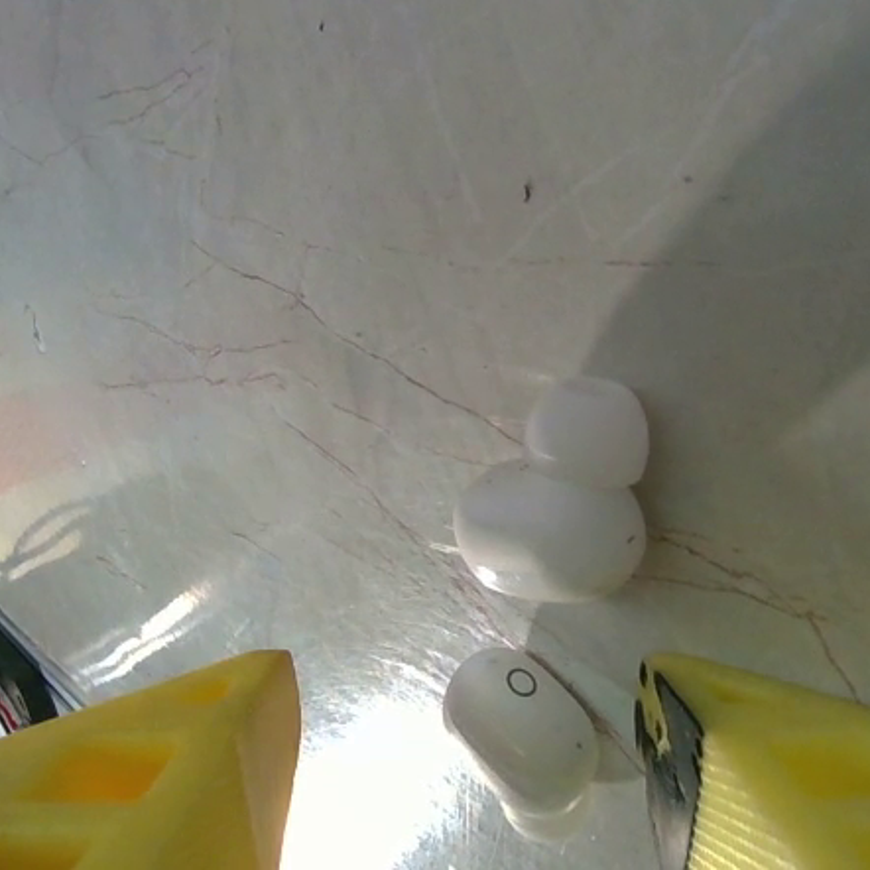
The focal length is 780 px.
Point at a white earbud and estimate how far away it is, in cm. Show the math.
Position in the image: (528, 733)
Endpoints: (473, 655), (581, 817)
Apparent size = sqrt((581 - 473)^2 + (817 - 655)^2) = 195 px
Real size ≈ 2.5 cm
Depth = focal length * real size / apparent size = 780 * 2.5 / 195 = 10.0 cm
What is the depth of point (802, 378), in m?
0.07
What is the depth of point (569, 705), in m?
0.10
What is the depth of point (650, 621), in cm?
8.8
